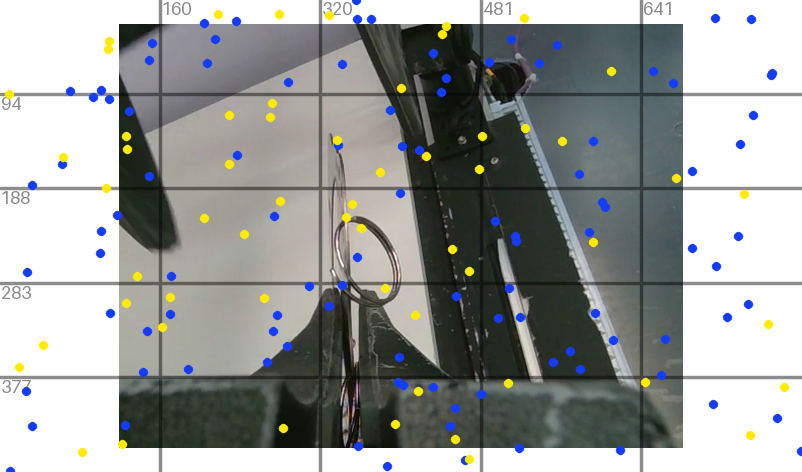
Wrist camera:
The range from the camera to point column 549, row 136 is 534 millimeters.
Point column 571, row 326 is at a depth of 415 millimeters.
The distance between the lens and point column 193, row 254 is 640 millimeters.
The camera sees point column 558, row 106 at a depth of 554 millimeters.
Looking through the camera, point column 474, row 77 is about 593 millimeters away.
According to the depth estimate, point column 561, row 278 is 441 millimeters from the camera.
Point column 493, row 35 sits 657 millimeters from the camera.
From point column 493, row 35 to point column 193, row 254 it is 556 millimeters.
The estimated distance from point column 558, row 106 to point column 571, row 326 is 280 millimeters.
